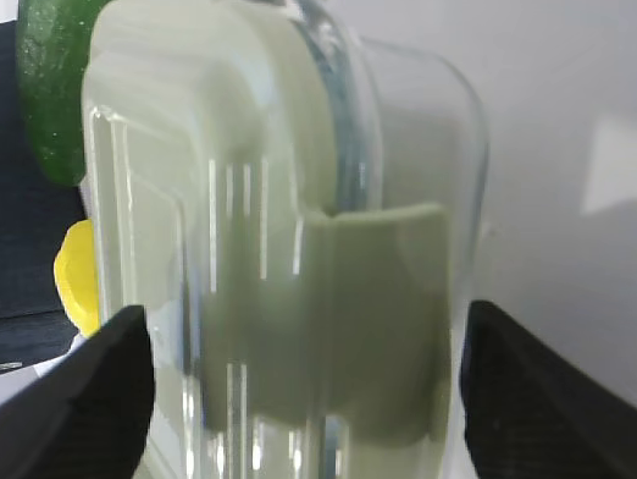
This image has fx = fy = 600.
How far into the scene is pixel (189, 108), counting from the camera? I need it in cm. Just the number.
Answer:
9.6
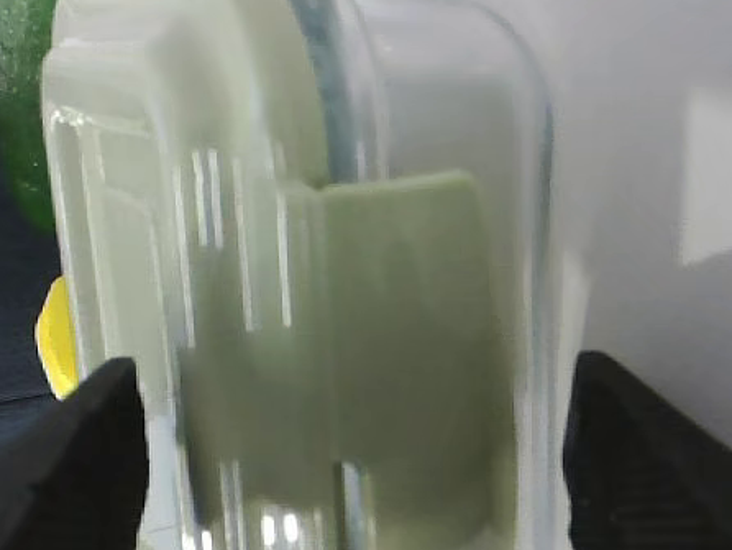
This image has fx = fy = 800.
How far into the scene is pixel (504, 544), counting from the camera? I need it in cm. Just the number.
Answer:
11.5
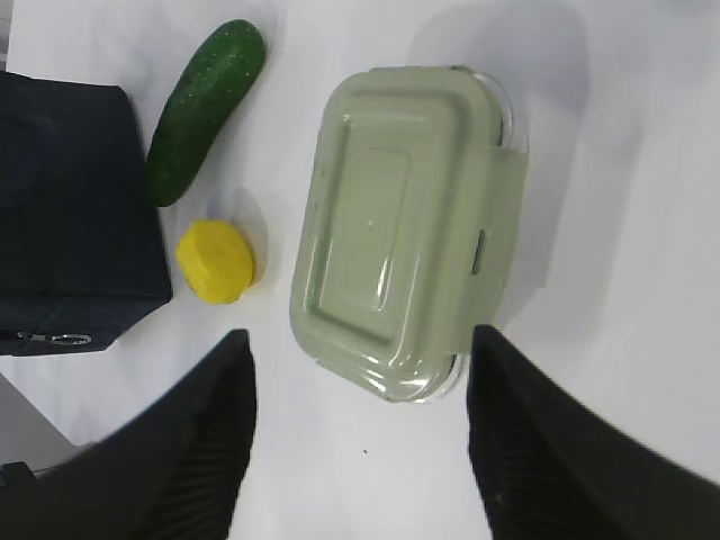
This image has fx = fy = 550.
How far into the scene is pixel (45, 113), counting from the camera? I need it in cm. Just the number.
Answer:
45.0
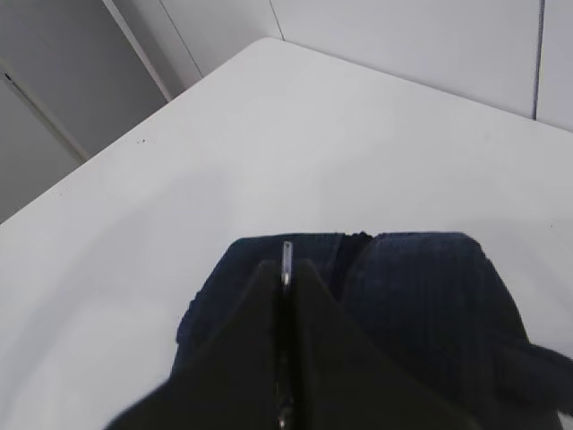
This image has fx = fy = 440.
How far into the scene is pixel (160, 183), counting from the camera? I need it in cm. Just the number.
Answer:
57.2
